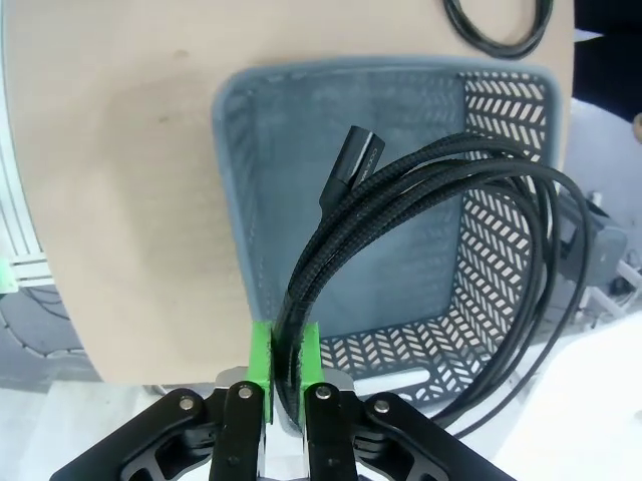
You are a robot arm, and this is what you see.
estimated depth of the spot at pixel x=583, y=152	137 cm
proximity winner the spot at pixel x=247, y=288 vs the spot at pixel x=230, y=232	the spot at pixel x=247, y=288
the spot at pixel x=454, y=42 depth (from camera)	29 cm
distance from camera to the spot at pixel x=534, y=49	29 cm
the spot at pixel x=484, y=245 distance from viewpoint	33 cm
